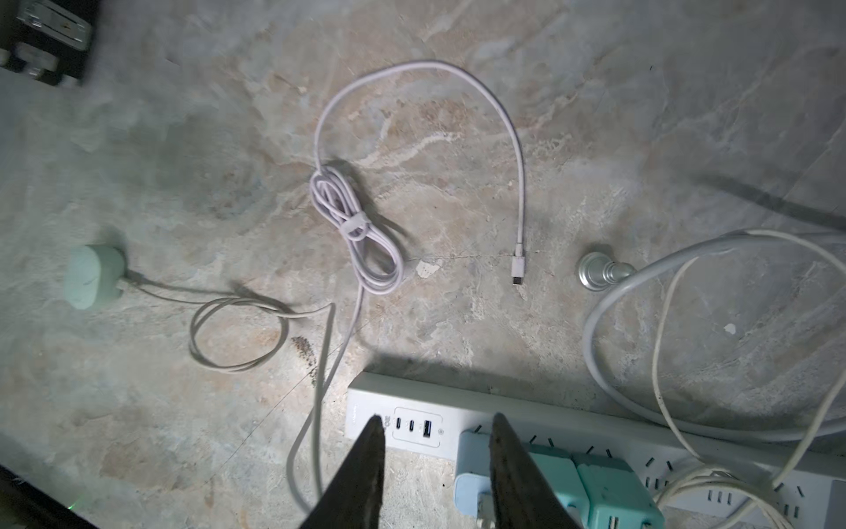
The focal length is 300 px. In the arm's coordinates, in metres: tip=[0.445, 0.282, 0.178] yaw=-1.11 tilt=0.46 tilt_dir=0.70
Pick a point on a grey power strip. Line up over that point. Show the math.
Grey power strip: pixel (525, 408)
Going straight down, the gripper lands at: (454, 318)
Offset right in the picture ≈ 0.060 m
Offset up in the picture ≈ -0.064 m
Picture right, in the arm's axes = (cos(yaw), sin(yaw)) = (cos(-1.11), sin(-1.11)) = (0.445, -0.896)
Picture up, in the arm's axes = (-sin(yaw), cos(yaw)) = (0.896, 0.445)
Move = offset right × picture right + offset up × picture up = 0.060 × (0.445, -0.896) + (-0.064) × (0.896, 0.445) = (-0.031, -0.082) m
Target = tip + move = (0.445, 0.282) + (-0.031, -0.082) = (0.414, 0.200) m
Length of the move = √((-0.031)² + (-0.082)²) = 0.088 m
Lined up before the move (within 0.02 m)? 0.088 ≥ 0.02, so no
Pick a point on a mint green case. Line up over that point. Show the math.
Mint green case: pixel (94, 283)
Going straight down, the gripper lands at: (454, 318)
Offset right in the picture ≈ -0.348 m
Offset up in the picture ≈ 0.024 m
Picture right, in the arm's axes = (cos(yaw), sin(yaw)) = (cos(-1.11), sin(-1.11)) = (0.445, -0.896)
Picture up, in the arm's axes = (-sin(yaw), cos(yaw)) = (0.896, 0.445)
Move = offset right × picture right + offset up × picture up = -0.348 × (0.445, -0.896) + 0.024 × (0.896, 0.445) = (-0.133, 0.322) m
Target = tip + move = (0.445, 0.282) + (-0.133, 0.322) = (0.312, 0.604) m
Length of the move = √((-0.133)² + 0.322²) = 0.348 m
Lined up before the move (within 0.02 m)? 0.348 ≥ 0.02, so no
